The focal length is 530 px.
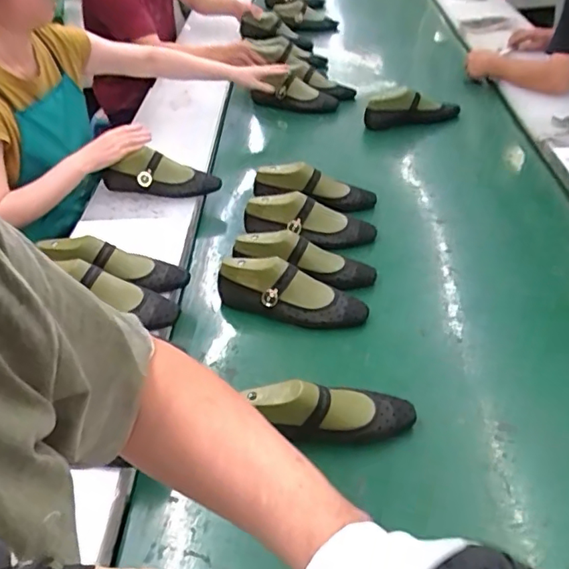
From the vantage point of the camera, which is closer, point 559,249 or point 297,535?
point 297,535

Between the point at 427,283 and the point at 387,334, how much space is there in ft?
0.553

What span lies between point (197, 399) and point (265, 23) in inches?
84.46

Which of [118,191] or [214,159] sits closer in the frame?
[118,191]

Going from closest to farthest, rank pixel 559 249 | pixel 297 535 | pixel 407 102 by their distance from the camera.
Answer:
pixel 297 535
pixel 559 249
pixel 407 102

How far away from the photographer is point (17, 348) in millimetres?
241

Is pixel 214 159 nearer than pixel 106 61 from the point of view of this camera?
No

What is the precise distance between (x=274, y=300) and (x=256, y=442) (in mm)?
598

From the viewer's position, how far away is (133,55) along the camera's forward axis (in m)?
1.577

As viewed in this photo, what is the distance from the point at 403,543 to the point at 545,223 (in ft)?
3.577

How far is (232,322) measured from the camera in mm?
1032

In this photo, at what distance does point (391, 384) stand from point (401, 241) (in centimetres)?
39.2

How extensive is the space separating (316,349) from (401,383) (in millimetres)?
157

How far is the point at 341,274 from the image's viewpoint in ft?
3.397

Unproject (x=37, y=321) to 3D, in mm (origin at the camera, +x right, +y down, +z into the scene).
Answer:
(-113, 17, 245)

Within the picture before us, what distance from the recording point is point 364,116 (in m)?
1.656

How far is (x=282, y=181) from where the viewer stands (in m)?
1.252

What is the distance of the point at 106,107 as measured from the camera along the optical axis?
2.315 metres

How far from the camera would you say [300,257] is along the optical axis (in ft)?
3.364

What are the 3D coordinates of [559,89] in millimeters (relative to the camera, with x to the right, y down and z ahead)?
(867, -614, 1680)

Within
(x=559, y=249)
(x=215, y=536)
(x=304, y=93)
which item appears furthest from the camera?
(x=304, y=93)

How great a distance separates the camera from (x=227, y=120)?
6.232ft

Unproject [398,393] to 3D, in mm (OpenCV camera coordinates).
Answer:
(188, 179, 879)
